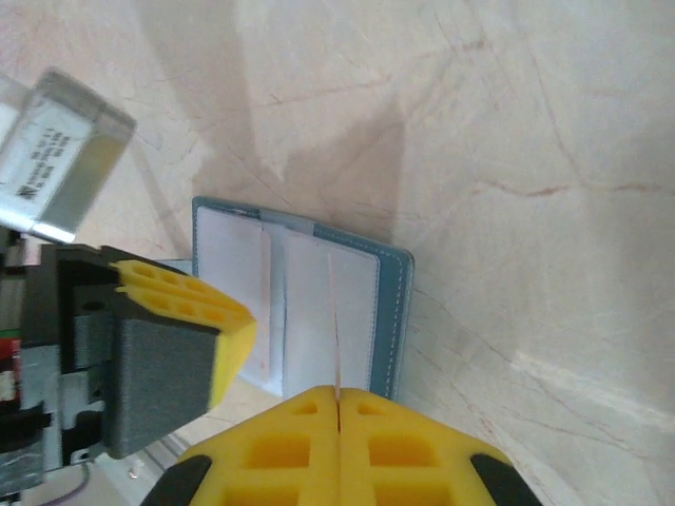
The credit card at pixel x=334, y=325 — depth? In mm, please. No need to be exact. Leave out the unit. 190
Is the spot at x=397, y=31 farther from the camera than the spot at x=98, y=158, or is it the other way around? spot at x=397, y=31
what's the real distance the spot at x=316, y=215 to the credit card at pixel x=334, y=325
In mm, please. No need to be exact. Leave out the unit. 52
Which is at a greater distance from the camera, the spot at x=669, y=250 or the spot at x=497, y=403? spot at x=497, y=403
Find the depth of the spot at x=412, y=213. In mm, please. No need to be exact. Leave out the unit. 164
